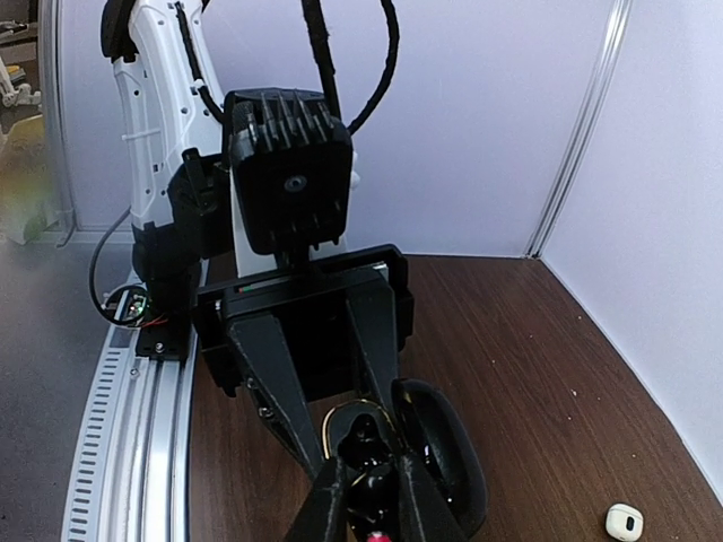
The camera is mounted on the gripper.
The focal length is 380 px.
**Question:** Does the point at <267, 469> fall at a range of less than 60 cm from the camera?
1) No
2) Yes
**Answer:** 2) Yes

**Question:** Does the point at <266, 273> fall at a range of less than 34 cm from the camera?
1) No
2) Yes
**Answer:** 2) Yes

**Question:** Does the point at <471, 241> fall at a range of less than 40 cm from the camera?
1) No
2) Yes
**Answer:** 1) No

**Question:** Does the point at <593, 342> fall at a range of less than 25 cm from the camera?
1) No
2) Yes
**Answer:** 1) No

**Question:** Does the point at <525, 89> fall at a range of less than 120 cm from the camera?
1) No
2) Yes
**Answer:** 2) Yes

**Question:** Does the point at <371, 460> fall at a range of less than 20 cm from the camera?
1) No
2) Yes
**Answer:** 2) Yes

